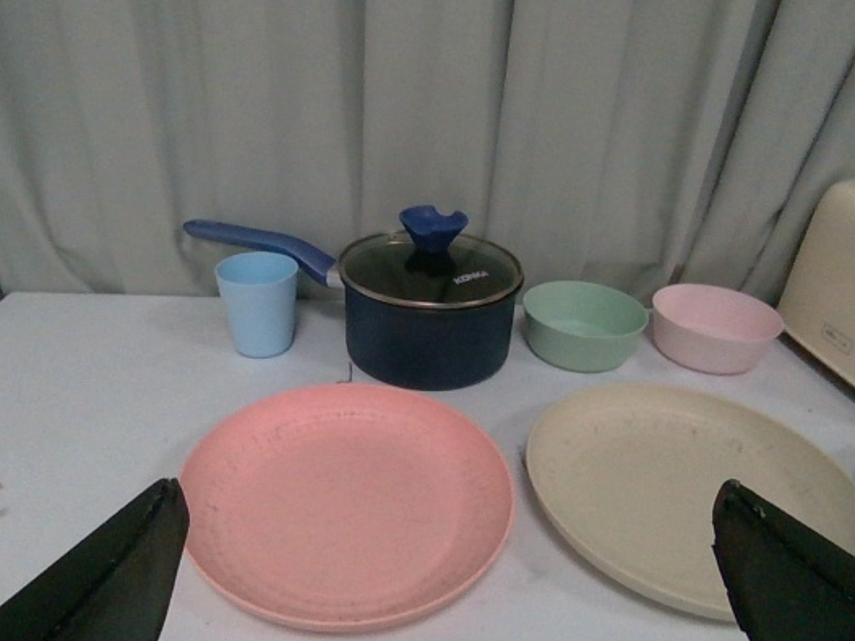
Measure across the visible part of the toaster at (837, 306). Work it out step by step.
Real size ≈ 18.2 cm
Endpoints: (837, 184), (837, 374)
Apparent size = 374 − 184 = 190 px
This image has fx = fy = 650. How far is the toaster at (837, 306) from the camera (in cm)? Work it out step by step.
Distance = focal length × real size ÷ apparent size = 650 × 18.2 ÷ 190 = 62.3 cm
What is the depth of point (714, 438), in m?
0.51
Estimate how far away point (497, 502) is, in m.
0.43
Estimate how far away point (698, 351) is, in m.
0.61
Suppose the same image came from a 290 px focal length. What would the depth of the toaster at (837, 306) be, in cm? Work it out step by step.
Distance = focal length × real size ÷ apparent size = 290 × 18.2 ÷ 190 = 27.8 cm
